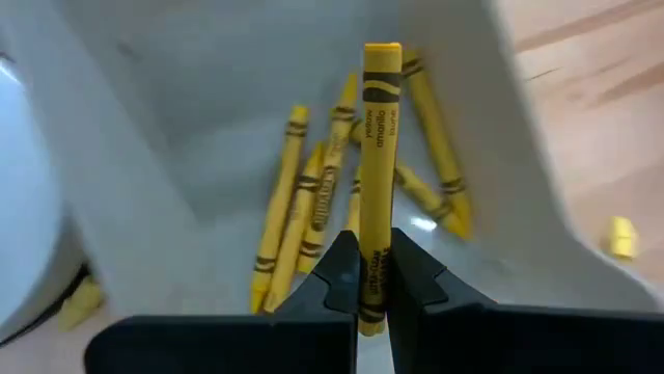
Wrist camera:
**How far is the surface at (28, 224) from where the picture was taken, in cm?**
That's 10.4 centimeters.

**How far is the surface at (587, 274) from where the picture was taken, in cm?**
That's 12.0 centimeters.

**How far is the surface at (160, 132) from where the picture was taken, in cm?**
That's 13.4 centimeters.

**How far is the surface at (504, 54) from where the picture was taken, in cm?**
That's 12.2 centimeters.

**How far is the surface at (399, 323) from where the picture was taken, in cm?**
That's 6.9 centimeters.

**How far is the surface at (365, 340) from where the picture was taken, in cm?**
That's 15.9 centimeters.

